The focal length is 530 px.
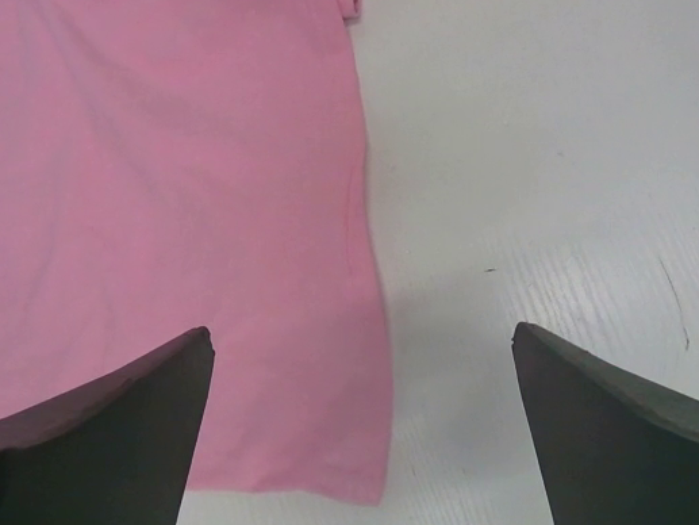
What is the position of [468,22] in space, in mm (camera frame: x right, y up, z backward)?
(72, 146, -318)

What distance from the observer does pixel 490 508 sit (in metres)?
0.28

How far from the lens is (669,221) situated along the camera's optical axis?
0.906 feet

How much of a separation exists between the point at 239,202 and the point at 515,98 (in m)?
0.18

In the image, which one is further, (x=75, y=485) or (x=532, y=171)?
(x=532, y=171)

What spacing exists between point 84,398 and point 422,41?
0.29 m

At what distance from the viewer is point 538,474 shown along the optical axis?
0.28m

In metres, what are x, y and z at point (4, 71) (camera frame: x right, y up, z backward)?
(-0.267, 0.148, -0.415)

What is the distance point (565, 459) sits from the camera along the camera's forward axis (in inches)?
4.32

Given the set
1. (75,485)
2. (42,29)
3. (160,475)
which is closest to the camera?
(75,485)

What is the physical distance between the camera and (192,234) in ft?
1.13

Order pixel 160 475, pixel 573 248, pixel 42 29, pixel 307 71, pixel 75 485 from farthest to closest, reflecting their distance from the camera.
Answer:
pixel 42 29
pixel 307 71
pixel 573 248
pixel 160 475
pixel 75 485

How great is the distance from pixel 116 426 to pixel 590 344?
0.25 meters

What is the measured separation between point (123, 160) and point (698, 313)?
1.199 feet

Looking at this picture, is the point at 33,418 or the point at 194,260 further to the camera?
the point at 194,260

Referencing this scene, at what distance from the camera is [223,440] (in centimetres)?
32.4

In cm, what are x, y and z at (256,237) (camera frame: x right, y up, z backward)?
(-5.9, 1.6, -33.4)

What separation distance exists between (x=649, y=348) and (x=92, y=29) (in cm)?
43.1

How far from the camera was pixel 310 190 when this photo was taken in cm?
32.9

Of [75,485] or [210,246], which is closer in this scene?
[75,485]

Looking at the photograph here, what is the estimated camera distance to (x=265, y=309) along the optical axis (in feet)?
1.07

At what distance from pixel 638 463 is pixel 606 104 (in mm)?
264

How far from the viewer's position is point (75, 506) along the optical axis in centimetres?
8.1
